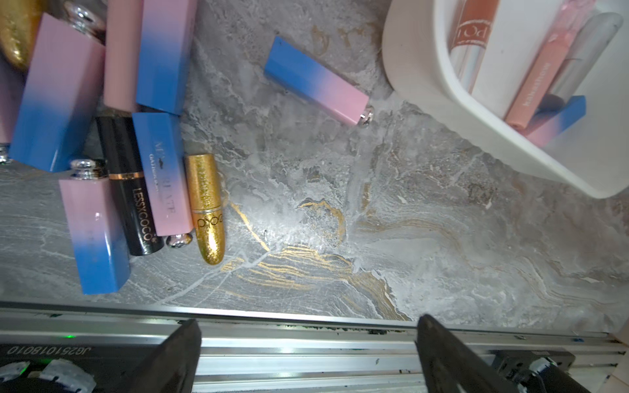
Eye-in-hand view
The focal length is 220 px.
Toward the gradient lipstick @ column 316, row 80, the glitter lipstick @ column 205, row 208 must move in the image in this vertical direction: up.
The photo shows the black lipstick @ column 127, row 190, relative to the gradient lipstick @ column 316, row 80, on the left.
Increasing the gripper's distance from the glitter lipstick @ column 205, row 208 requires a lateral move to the right.
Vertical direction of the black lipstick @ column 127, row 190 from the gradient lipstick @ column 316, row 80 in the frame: down
